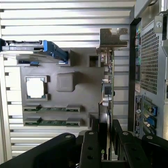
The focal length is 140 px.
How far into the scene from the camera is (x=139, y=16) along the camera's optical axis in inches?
10.57

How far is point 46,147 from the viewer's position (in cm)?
8.9

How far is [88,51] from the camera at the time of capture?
0.351 m

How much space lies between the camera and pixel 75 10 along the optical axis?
0.348 metres

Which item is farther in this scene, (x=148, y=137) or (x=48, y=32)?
(x=48, y=32)

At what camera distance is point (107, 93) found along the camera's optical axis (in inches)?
5.78

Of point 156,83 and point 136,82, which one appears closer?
point 156,83

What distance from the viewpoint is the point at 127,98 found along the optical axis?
0.357 metres

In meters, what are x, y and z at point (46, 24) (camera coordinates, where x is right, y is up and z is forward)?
(-0.096, 0.151, 0.359)

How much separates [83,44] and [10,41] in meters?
0.184

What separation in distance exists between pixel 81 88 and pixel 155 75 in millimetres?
192

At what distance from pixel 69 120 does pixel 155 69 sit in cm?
23.8

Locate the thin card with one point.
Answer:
[107, 88]

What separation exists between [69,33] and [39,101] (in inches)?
7.65

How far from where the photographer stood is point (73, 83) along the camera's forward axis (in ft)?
0.726

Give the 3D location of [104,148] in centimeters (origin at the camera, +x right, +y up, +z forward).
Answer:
(2.1, -6.6, 13.7)

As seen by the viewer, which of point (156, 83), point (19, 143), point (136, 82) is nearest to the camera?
point (156, 83)

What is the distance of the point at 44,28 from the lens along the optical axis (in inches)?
14.20
